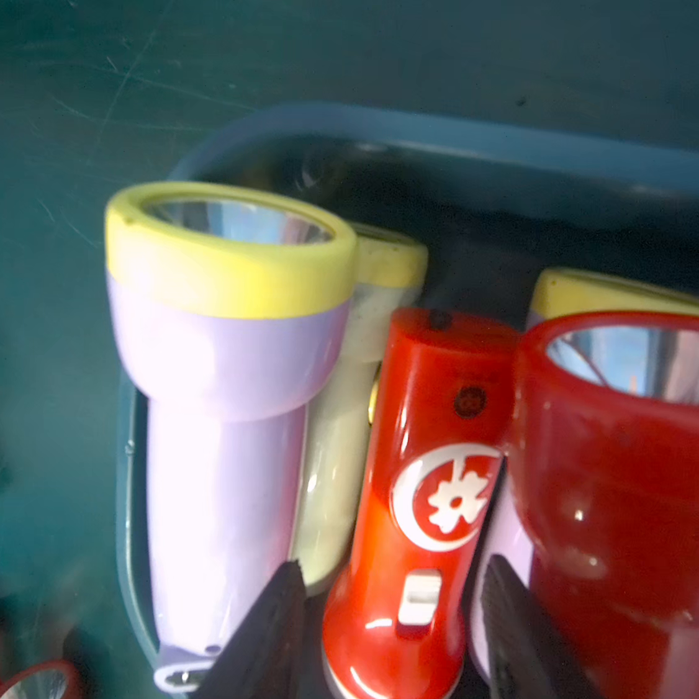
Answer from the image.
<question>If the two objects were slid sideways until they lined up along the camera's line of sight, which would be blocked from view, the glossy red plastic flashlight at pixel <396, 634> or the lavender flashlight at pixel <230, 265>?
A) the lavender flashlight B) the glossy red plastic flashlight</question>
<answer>B</answer>
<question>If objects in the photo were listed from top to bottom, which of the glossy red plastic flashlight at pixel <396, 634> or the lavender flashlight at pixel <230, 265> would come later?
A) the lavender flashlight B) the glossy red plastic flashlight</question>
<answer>B</answer>
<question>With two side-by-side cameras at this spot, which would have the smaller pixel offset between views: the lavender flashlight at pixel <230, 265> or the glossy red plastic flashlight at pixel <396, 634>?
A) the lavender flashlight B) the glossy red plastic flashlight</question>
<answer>B</answer>
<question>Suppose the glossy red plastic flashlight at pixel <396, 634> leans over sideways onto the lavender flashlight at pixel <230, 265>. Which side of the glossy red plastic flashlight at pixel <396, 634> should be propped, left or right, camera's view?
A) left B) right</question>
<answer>A</answer>
